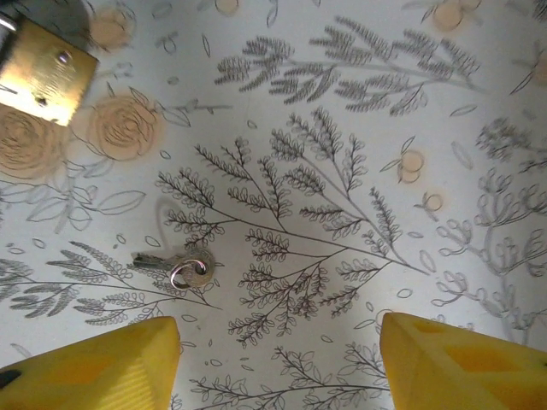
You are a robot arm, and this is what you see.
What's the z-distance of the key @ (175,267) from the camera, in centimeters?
14.1 centimeters.
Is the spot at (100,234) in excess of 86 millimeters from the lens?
Yes.
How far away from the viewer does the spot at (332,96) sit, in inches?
5.4 inches.
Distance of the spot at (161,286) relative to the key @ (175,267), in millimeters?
11 millimeters.
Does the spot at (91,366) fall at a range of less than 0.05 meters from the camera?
No.
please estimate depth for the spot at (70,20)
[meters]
0.131 meters.
